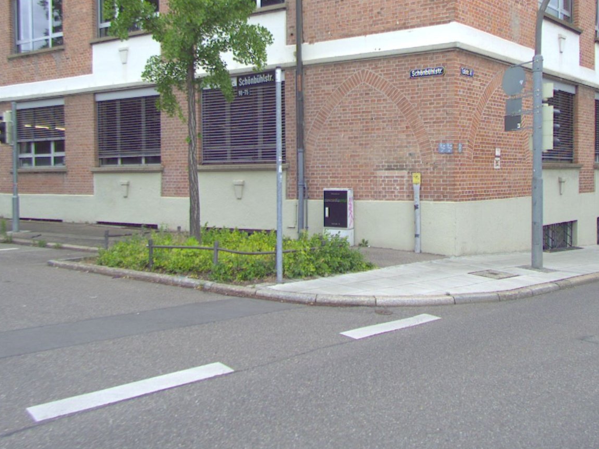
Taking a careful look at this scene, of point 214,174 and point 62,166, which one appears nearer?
point 214,174

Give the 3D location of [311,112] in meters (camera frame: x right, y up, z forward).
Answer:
(0.28, 2.49, 11.89)

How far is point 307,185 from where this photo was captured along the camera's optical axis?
12.1 meters

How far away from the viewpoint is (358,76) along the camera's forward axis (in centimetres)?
1130

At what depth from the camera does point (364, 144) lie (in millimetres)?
11408

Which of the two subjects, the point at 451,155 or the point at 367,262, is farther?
the point at 451,155

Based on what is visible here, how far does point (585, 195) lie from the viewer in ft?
49.6

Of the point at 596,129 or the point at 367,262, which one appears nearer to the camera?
the point at 367,262

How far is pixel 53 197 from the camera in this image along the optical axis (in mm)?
16123

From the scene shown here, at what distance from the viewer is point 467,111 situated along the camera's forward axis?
35.3ft

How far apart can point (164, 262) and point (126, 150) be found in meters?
7.80

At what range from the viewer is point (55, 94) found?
15718 millimetres

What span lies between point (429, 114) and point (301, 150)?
2953 mm

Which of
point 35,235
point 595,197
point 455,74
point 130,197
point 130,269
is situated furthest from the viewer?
point 595,197

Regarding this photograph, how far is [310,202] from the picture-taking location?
12.1 metres

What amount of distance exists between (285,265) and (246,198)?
523cm

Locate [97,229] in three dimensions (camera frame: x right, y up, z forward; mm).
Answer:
(-5418, -142, 13816)

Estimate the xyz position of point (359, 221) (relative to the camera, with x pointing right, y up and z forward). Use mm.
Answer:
(1338, 66, 11598)

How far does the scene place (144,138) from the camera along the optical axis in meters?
17.8

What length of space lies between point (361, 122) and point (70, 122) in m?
9.41

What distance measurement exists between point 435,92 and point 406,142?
3.78 feet

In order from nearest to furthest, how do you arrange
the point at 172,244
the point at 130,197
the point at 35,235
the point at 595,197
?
the point at 172,244 → the point at 35,235 → the point at 130,197 → the point at 595,197

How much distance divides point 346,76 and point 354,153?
5.48 feet
